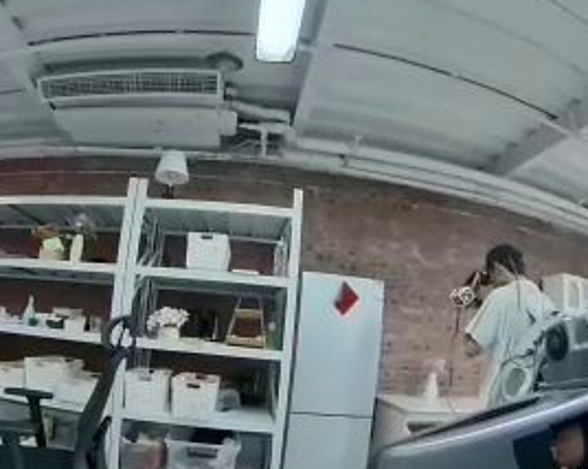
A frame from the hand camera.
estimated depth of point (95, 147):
2.51 m.
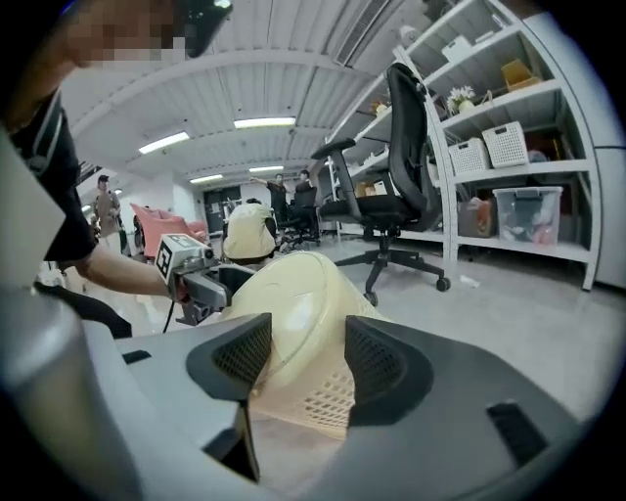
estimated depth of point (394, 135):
0.47 m.
